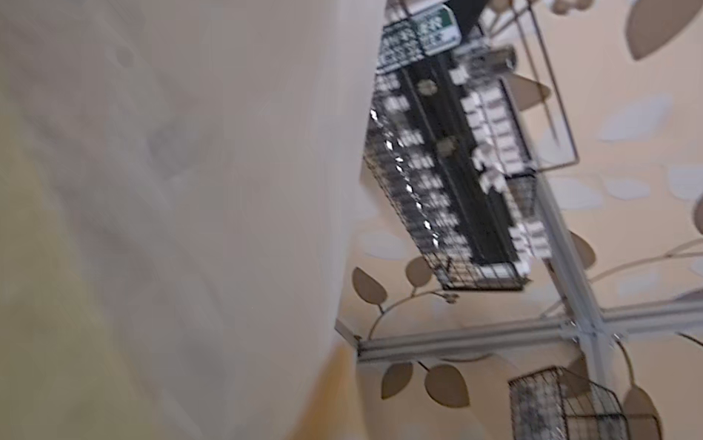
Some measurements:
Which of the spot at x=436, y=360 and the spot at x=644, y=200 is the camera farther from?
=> The spot at x=436, y=360
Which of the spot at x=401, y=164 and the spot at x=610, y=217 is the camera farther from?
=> The spot at x=610, y=217
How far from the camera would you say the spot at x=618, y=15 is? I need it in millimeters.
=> 510 millimetres
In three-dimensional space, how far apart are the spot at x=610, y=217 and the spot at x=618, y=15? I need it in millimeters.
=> 270 millimetres
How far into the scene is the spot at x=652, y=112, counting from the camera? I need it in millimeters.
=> 582 millimetres
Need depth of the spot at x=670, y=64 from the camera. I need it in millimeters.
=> 543 millimetres
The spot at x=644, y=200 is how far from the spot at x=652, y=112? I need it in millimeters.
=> 131 millimetres
